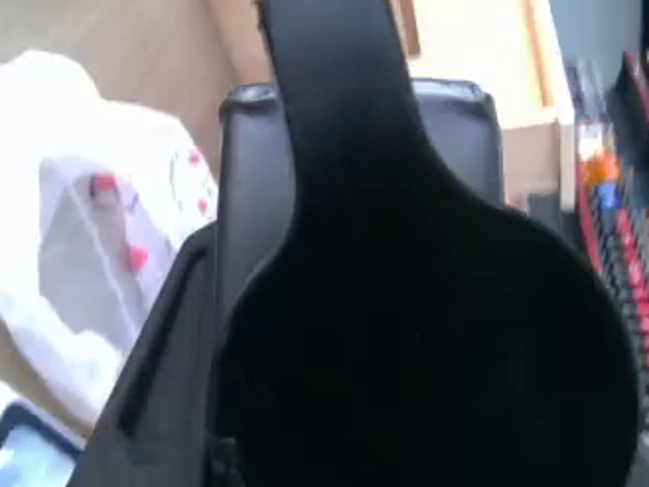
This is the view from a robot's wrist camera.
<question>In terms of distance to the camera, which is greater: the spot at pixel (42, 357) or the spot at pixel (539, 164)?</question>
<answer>The spot at pixel (539, 164).</answer>
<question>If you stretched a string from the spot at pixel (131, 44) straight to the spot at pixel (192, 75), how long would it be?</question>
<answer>13.7 cm.</answer>
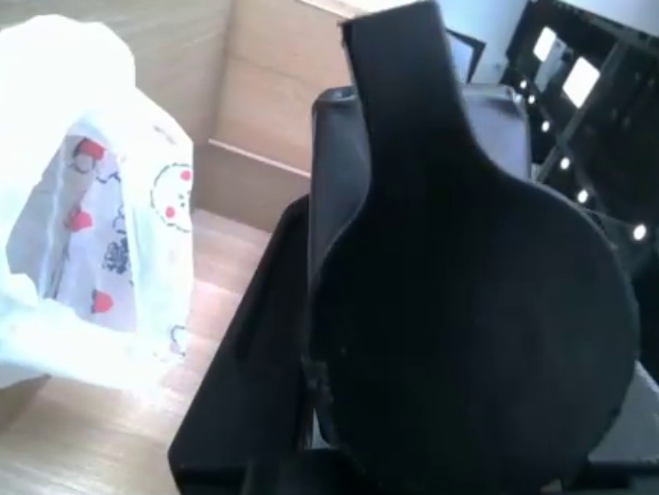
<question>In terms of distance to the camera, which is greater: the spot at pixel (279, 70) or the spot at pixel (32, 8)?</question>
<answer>The spot at pixel (279, 70).</answer>
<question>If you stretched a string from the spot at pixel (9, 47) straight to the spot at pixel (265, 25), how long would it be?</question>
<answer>50.7 cm.</answer>
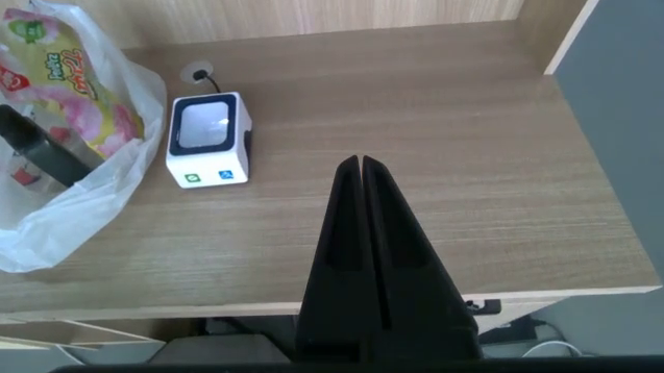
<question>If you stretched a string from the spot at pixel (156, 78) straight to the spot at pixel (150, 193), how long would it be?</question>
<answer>22.1 cm.</answer>
